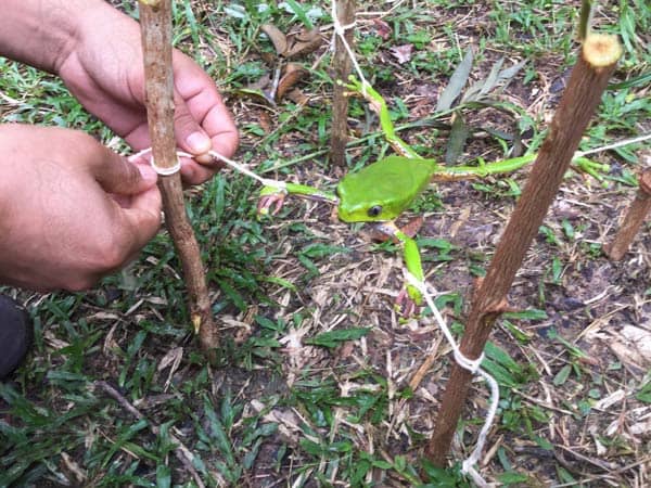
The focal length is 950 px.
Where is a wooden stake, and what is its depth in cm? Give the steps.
Location: (527, 222)
Edge pixels: (430, 457), (605, 37)
Apparent size = √((605 − 430)² + (457 − 37)²) = 455 px
Real size ≈ 37.5 cm
Distance from the camera = focal length × real size / apparent size = 950 × 37.5 / 455 = 78.3 cm
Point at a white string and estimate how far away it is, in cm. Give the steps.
Location: (216, 156)
Edge pixels: (131, 154), (285, 183)
Apparent size = √((285 − 131)² + (183 − 154)²) = 157 px
Real size ≈ 17.2 cm
Distance from the camera = focal length × real size / apparent size = 950 × 17.2 / 157 = 104.1 cm
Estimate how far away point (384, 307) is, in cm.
123.2
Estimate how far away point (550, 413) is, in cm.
111.7
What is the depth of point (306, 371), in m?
1.17
